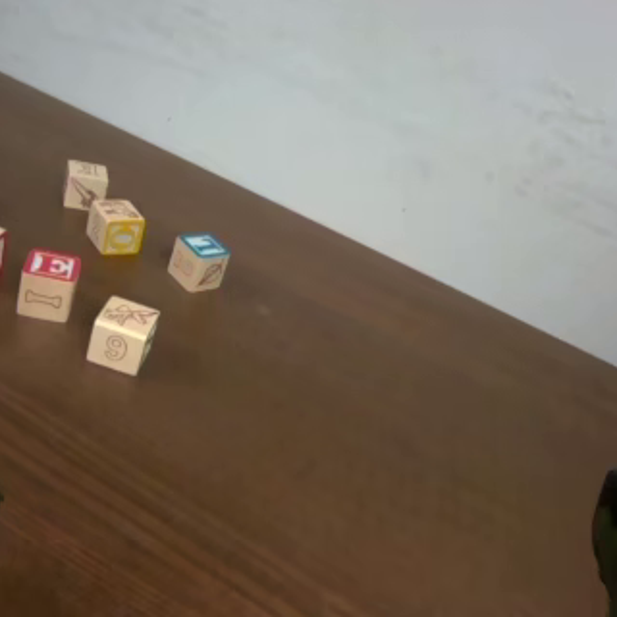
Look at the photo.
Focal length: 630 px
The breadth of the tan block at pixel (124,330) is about 1.3 in.
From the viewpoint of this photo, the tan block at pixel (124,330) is 13.8 in away.
